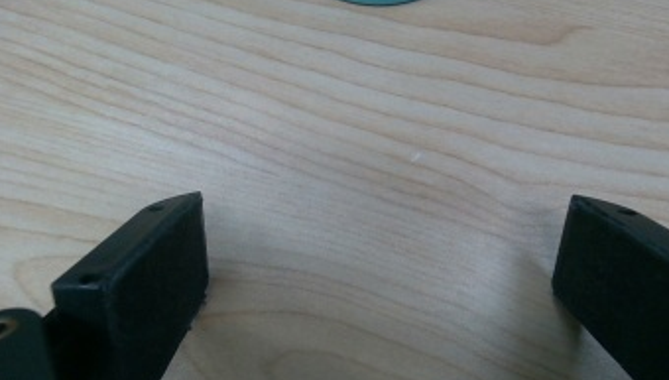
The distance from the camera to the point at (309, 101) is 4.9 inches.
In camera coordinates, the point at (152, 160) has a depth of 4.6 inches.
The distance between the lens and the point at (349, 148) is 4.6 inches.
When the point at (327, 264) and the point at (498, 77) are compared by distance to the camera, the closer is the point at (327, 264).
